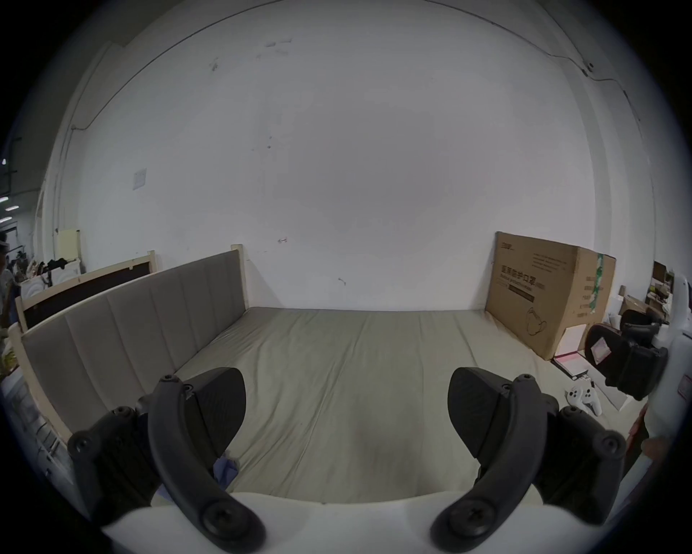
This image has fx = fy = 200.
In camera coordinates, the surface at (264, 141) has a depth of 0.945 m.
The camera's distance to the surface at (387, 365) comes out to 0.673 m.
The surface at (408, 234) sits 1.053 m from the camera.
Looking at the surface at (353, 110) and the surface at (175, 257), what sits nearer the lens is the surface at (353, 110).
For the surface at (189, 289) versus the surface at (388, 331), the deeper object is the surface at (388, 331).
